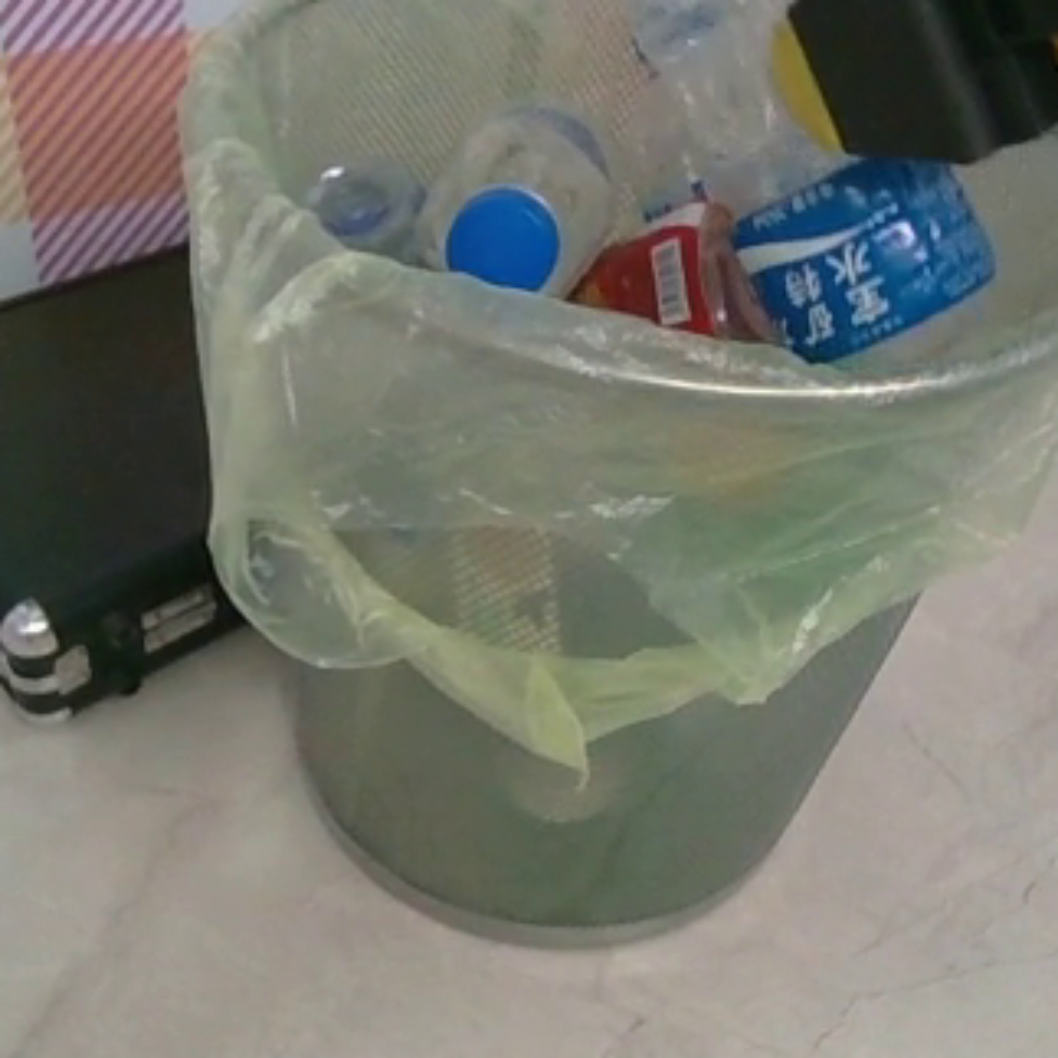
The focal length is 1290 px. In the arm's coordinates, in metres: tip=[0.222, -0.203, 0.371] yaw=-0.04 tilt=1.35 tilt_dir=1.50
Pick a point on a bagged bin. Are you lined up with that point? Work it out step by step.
Bagged bin: pixel (420, 424)
Going straight down, the gripper lands: below the picture
Gap right in the picture ≈ -0.014 m
Gap up in the picture ≈ 0.176 m
Picture right, in the arm's axes = (cos(yaw), sin(yaw)) = (cos(-0.04), sin(-0.04)) = (0.999, -0.040)
Picture up, in the arm's axes = (-sin(yaw), cos(yaw)) = (0.040, 0.999)
Move = gap right · picture right + gap up · picture up = -0.014 · (0.999, -0.040) + 0.176 · (0.040, 0.999) = (-0.007, 0.176) m
New position = tip + move = (0.222, -0.203) + (-0.007, 0.176) = (0.215, -0.027) m
Length of the move = √((-0.007)² + 0.176²) = 0.176 m
Lined up (within 0.02 m)? 0.176 ≥ 0.02, so no
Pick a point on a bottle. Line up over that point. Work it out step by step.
Bottle: pixel (515, 217)
Going straight down, the gripper lands: below the picture
Gap right in the picture ≈ 0.005 m
Gap up in the picture ≈ 0.266 m
Picture right, in the arm's axes = (cos(yaw), sin(yaw)) = (cos(-0.04), sin(-0.04)) = (0.999, -0.040)
Picture up, in the arm's axes = (-sin(yaw), cos(yaw)) = (0.040, 0.999)
Move = gap right · picture right + gap up · picture up = 0.005 · (0.999, -0.040) + 0.266 · (0.040, 0.999) = (0.016, 0.266) m
New position = tip + move = (0.222, -0.203) + (0.016, 0.266) = (0.238, 0.063) m
Length of the move = √(0.016² + 0.266²) = 0.266 m
Lined up to begin with (within 0.02 m)? 0.266 ≥ 0.02, so no
